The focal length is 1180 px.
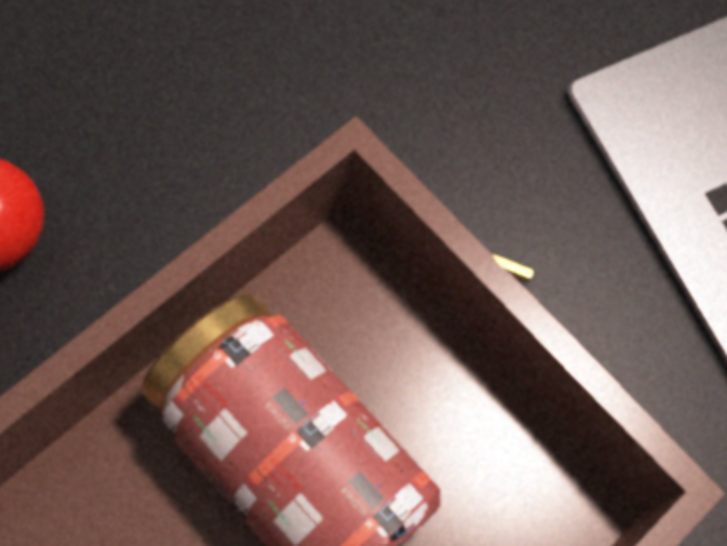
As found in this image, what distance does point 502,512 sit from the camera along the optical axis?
0.62 m

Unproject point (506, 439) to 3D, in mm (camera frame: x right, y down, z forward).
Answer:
(76, 89, 629)

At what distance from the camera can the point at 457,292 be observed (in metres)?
0.62

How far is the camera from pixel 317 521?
1.762ft

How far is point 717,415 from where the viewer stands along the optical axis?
64.3cm

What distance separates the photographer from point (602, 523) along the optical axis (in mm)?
618

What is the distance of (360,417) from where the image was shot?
563 millimetres

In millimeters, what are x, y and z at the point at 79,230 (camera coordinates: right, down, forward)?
(-156, -24, 655)

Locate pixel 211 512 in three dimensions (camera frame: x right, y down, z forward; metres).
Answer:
(-0.077, 0.121, 0.609)

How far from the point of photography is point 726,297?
65.3 centimetres

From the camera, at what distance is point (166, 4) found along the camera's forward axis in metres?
0.70

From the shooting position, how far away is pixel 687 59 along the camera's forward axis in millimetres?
701
